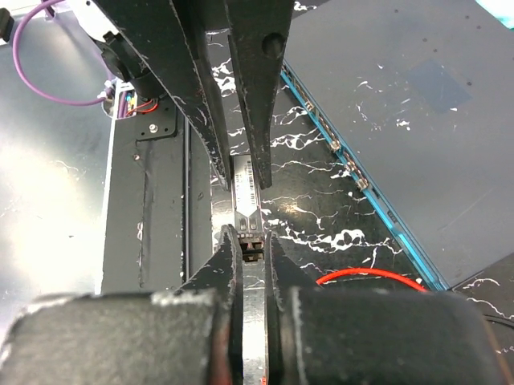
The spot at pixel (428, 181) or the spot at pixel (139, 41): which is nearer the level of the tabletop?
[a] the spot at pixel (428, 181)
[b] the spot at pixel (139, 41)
a
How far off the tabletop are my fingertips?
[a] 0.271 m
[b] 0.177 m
a
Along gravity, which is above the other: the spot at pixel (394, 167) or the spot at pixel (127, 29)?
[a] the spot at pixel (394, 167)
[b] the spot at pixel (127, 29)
b
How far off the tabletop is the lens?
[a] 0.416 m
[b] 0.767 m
a
